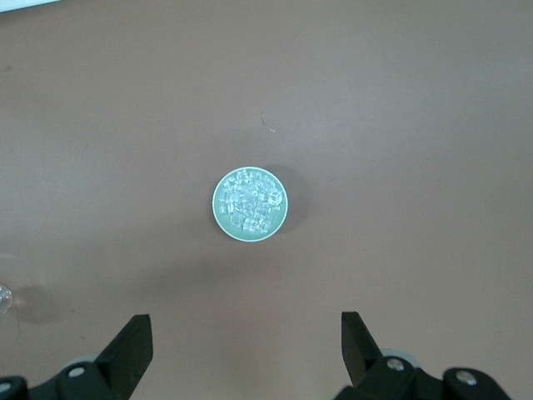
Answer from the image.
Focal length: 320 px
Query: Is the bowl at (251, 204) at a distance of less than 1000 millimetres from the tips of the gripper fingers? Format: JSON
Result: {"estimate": true}
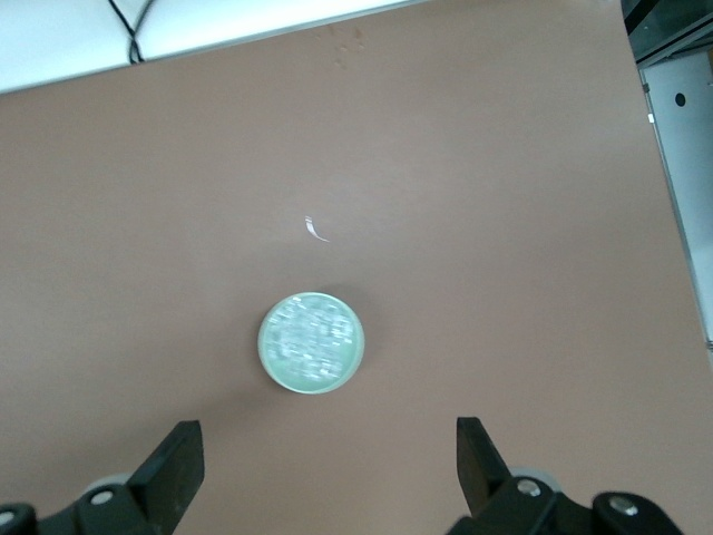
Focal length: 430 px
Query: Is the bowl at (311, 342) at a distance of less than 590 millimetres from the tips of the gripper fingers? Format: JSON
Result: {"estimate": true}
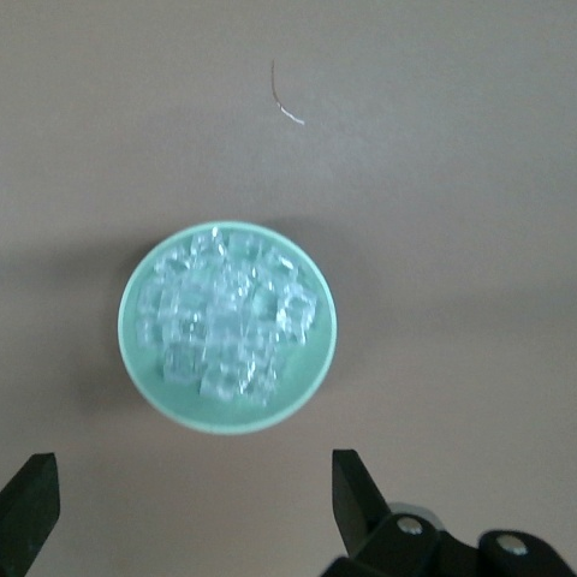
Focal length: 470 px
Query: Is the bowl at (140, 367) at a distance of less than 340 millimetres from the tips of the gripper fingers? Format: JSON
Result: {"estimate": true}
